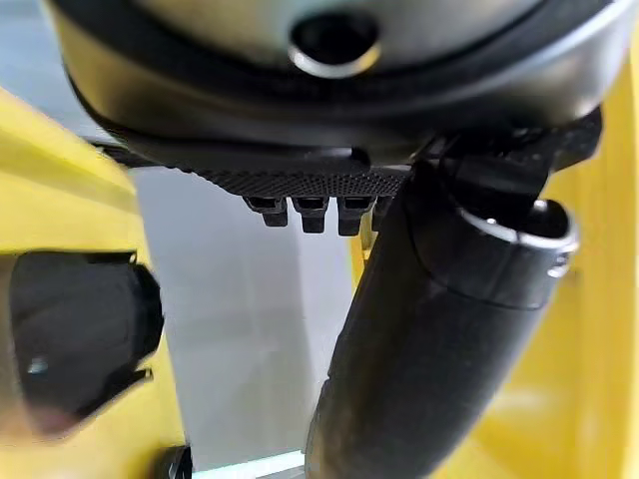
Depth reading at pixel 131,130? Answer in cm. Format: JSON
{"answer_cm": 5.7}
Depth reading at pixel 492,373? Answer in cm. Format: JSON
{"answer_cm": 6.3}
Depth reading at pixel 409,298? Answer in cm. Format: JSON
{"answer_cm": 6.3}
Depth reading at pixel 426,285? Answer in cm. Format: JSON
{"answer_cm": 6.0}
